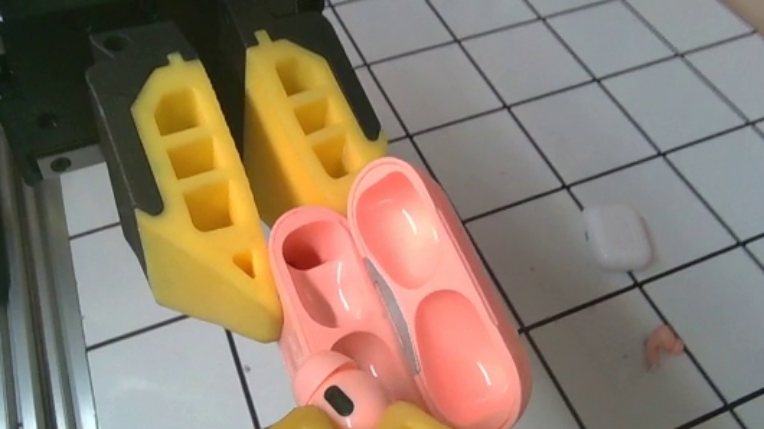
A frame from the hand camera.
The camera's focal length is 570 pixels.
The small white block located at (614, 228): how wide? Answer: The estimated width of the small white block located at (614, 228) is 4.5 centimeters.
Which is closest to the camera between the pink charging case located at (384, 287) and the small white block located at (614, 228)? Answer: Between the pink charging case located at (384, 287) and the small white block located at (614, 228), the one that comes first in depth is the pink charging case.
